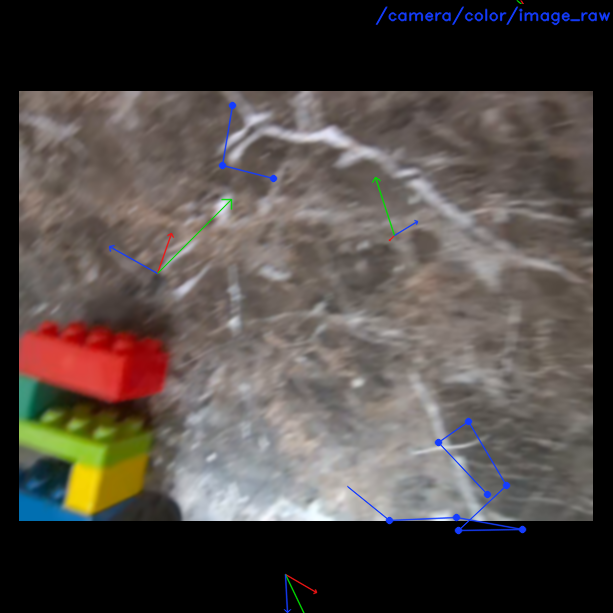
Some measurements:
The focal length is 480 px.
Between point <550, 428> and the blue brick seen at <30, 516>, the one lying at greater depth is the blue brick seen at <30, 516>.
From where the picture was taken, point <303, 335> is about twenty-five centimetres away.
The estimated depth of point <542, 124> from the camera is twenty-one centimetres.
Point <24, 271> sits thirty-three centimetres from the camera.
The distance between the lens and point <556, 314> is twenty centimetres.
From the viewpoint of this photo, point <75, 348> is twenty-seven centimetres away.
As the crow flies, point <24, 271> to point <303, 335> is eighteen centimetres.
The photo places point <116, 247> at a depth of thirty centimetres.
